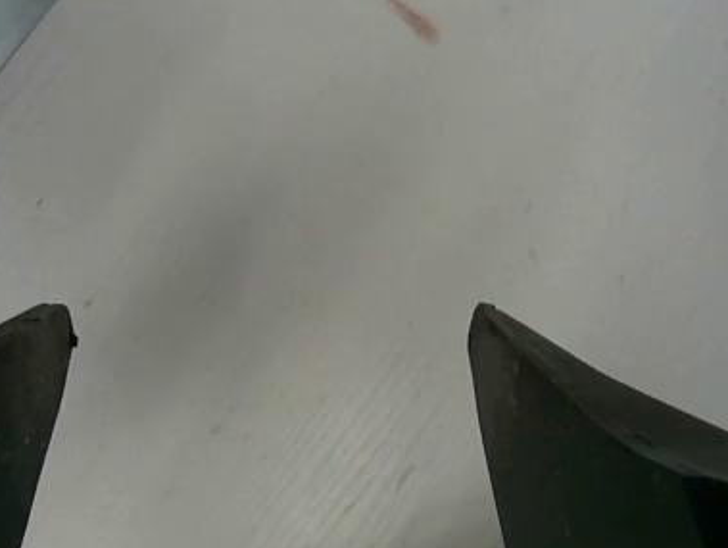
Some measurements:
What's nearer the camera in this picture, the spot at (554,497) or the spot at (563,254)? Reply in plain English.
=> Between the spot at (563,254) and the spot at (554,497), the nearer to the camera turns out to be the spot at (554,497).
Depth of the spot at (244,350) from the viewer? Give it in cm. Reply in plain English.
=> Relative to the camera, the spot at (244,350) sits at a depth of 27.6 centimetres.
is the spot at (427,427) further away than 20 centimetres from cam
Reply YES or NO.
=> YES
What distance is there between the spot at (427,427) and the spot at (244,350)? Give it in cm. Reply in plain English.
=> The distance separating the spot at (427,427) and the spot at (244,350) is roughly 8.1 centimetres.
